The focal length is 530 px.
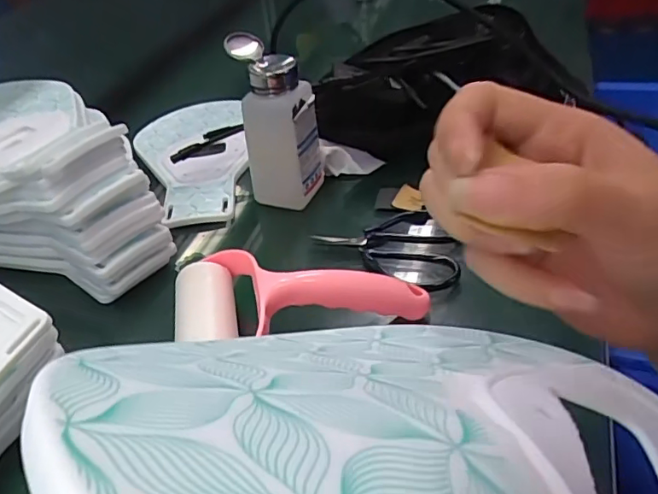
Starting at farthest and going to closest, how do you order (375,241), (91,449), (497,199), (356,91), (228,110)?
(228,110) → (356,91) → (375,241) → (497,199) → (91,449)

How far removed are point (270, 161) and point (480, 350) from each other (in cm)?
33.3

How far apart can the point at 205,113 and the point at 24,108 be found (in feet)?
0.749

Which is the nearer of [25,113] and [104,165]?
[104,165]

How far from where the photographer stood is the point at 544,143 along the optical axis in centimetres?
19.2

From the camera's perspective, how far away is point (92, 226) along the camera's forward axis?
1.239ft

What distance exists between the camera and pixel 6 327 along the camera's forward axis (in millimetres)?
308

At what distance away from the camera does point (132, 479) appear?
0.062m

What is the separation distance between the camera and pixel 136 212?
398 millimetres

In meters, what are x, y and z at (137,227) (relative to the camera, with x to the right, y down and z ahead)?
(-0.151, -0.015, 0.402)

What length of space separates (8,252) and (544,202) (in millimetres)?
449

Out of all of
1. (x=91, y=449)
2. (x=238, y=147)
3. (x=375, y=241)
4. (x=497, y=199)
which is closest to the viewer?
(x=91, y=449)

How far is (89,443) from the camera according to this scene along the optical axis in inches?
2.63

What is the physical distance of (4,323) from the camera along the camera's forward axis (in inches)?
12.21

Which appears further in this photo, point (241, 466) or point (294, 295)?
point (294, 295)

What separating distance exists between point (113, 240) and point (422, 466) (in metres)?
0.356

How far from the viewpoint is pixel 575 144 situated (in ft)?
0.623

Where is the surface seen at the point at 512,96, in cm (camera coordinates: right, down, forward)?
(6.2, -5.2, 19.5)

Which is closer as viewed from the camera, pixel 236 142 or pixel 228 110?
pixel 236 142

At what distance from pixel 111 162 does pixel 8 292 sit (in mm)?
115

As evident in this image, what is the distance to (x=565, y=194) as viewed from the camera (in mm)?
158

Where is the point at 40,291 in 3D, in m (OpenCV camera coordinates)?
(-0.276, 0.042, 0.476)
